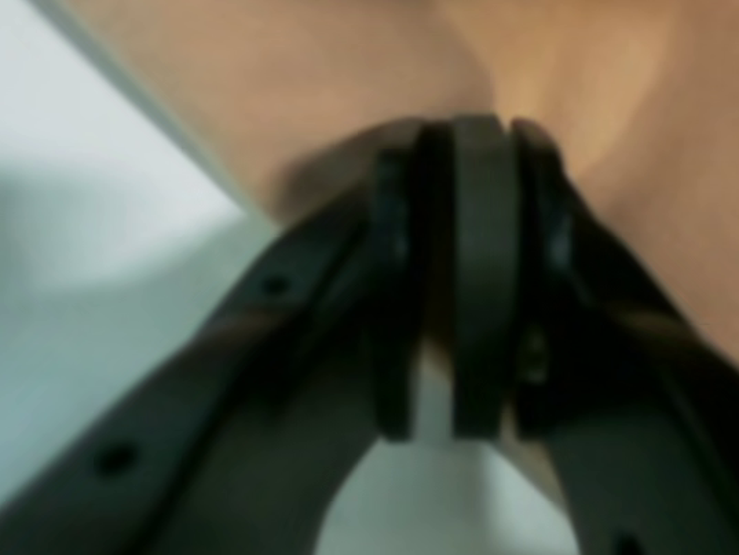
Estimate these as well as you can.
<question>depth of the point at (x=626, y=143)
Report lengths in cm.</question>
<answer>That's 11.7 centimetres.</answer>
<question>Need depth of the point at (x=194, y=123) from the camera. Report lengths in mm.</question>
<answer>It's roughly 121 millimetres from the lens.</answer>
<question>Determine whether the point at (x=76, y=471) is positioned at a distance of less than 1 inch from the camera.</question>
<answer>No.</answer>
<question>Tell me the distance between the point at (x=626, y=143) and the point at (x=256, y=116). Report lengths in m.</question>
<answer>Around 0.060 metres, point to point.</answer>
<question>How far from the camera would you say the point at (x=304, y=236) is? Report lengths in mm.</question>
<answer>95 millimetres, roughly.</answer>
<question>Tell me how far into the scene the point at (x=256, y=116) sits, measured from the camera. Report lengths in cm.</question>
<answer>The point at (x=256, y=116) sits about 12.0 centimetres away.</answer>
